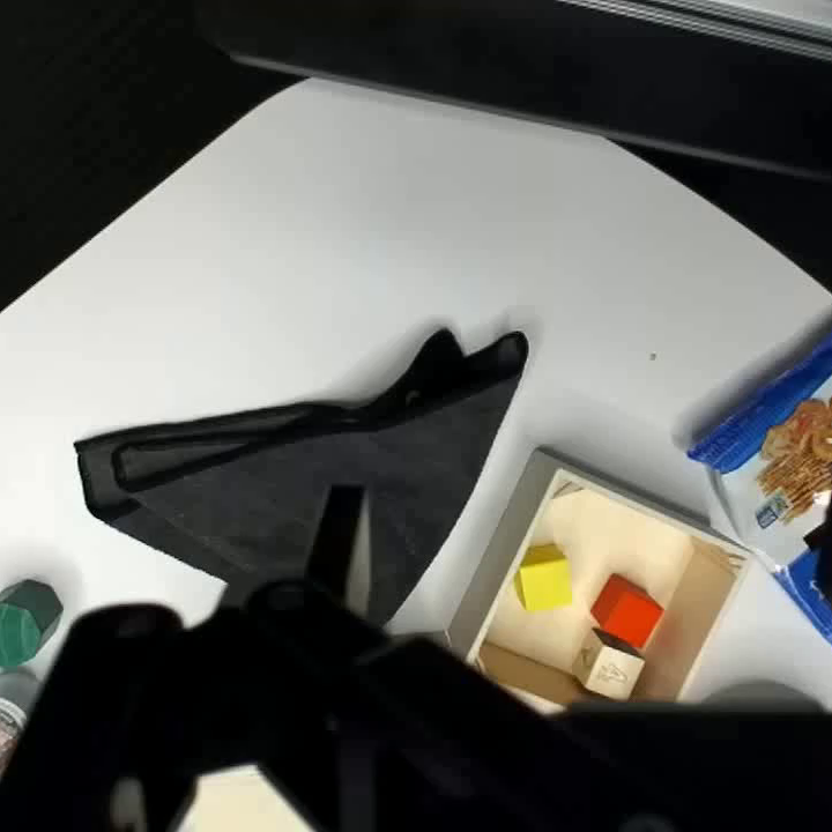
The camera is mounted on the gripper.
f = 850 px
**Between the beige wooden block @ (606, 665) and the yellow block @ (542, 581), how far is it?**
About 6.9 cm

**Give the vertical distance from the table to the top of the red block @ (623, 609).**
About 2.2 cm

